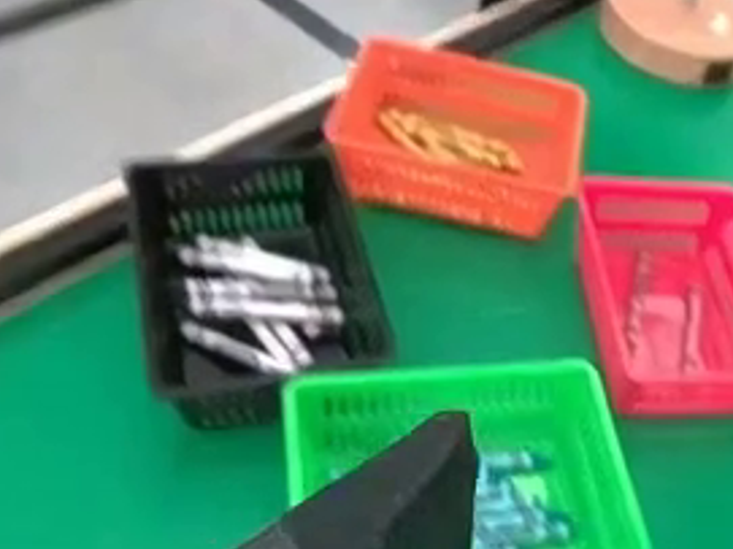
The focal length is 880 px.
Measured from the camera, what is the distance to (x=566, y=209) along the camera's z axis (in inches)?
23.87

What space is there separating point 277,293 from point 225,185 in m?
0.071

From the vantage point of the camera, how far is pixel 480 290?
0.552 metres

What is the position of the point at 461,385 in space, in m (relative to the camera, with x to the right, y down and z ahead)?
(0.048, 0.055, 0.437)

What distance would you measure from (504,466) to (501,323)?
10.7cm

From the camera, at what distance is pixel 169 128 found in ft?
6.028

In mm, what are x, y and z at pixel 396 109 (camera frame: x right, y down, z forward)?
(24, -117, 636)

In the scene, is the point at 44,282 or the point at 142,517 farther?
the point at 44,282

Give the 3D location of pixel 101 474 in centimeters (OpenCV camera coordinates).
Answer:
(-12.3, 9.7, 45.6)

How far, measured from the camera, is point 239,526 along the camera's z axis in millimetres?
441

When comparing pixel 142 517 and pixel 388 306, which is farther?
pixel 388 306

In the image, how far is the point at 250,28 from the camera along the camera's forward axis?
206.9cm

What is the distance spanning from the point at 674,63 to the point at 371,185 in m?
0.320

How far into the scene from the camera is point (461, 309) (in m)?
0.540

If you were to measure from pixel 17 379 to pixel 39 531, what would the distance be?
0.286ft

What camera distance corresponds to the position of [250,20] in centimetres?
208.3

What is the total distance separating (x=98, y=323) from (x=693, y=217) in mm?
366

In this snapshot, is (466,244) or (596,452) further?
(466,244)

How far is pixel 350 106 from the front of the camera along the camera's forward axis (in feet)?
1.896

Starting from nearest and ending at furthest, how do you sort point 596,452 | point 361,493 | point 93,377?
point 361,493 < point 596,452 < point 93,377

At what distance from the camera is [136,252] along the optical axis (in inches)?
18.82

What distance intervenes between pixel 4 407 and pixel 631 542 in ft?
1.033

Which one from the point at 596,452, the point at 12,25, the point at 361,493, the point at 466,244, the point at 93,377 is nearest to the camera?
the point at 361,493
